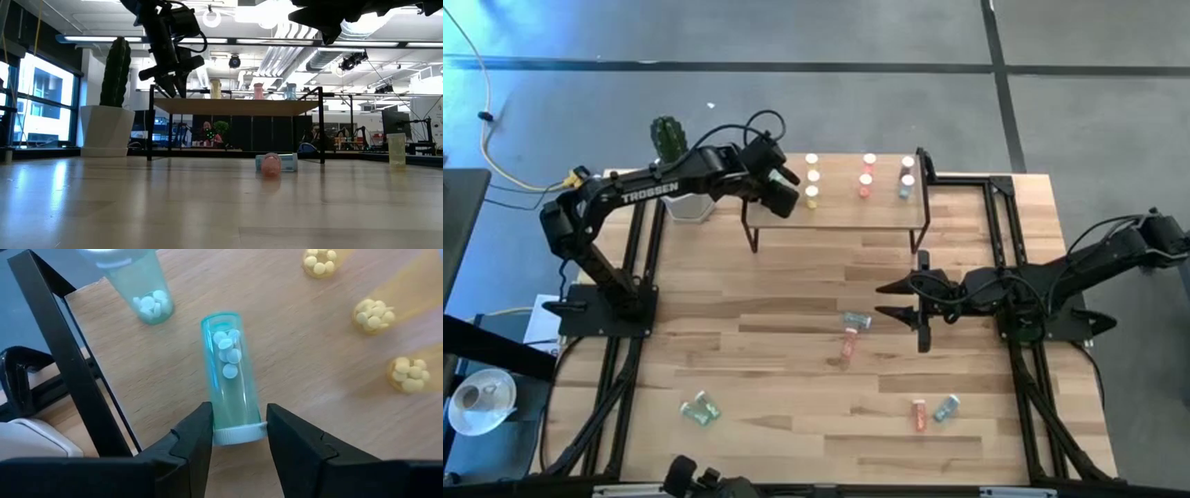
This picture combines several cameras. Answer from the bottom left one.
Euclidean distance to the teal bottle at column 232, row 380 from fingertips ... 1.7 cm
